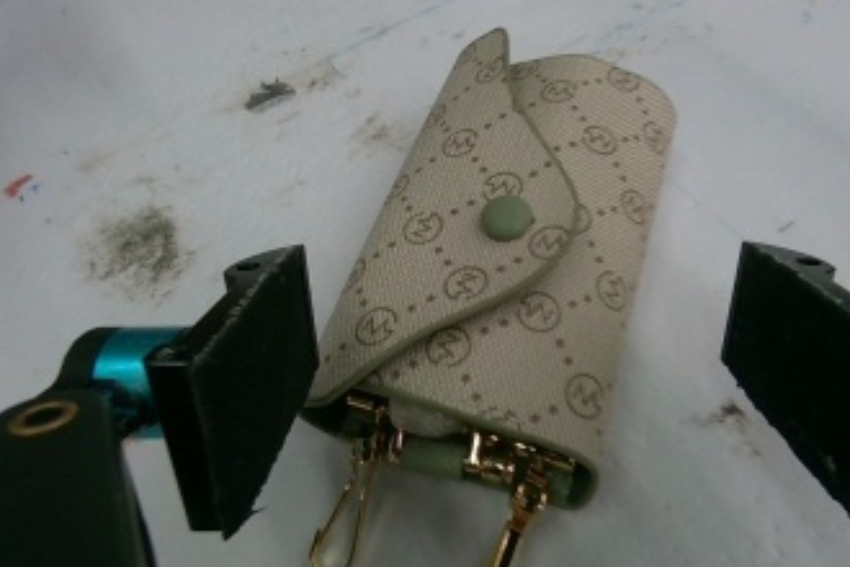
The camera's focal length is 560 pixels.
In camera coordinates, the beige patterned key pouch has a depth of 0.10 meters.
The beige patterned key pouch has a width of 0.06 meters.
